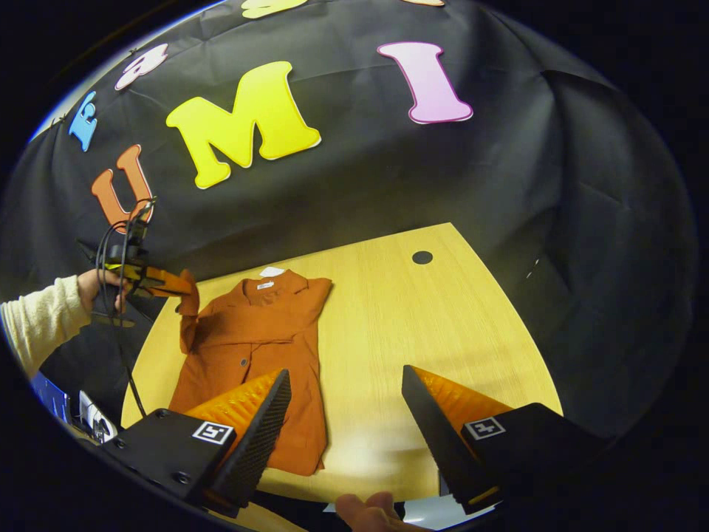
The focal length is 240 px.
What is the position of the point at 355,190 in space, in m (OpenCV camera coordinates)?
(0.004, -0.218, 0.577)

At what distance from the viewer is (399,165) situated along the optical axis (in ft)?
1.739

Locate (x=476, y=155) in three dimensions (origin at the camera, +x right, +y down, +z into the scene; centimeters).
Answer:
(32.2, -32.8, 50.2)

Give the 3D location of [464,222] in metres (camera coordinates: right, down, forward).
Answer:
(0.331, -0.150, 0.650)

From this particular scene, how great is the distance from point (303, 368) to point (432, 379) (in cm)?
34.3

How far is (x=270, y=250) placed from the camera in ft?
2.292

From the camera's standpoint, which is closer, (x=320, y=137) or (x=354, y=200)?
(x=320, y=137)

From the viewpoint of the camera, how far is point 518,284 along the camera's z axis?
81.4 centimetres

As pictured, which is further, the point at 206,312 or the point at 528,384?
the point at 206,312

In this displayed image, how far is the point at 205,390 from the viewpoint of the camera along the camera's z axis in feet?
1.222

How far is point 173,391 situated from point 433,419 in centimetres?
64.3

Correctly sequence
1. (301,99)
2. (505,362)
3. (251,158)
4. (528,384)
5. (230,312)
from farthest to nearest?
1. (230,312)
2. (251,158)
3. (301,99)
4. (505,362)
5. (528,384)

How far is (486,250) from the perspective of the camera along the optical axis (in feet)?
2.279

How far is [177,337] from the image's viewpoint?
22.19 inches

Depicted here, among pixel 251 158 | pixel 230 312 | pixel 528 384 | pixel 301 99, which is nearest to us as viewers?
pixel 528 384

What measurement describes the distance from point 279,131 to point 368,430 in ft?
2.228

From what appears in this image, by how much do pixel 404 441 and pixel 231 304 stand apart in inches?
23.40

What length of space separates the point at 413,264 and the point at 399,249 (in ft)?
0.276

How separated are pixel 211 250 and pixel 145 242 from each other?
271 millimetres

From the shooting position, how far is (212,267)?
719 mm

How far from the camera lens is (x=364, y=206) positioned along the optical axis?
617 millimetres

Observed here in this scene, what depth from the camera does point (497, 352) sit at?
34.2 centimetres
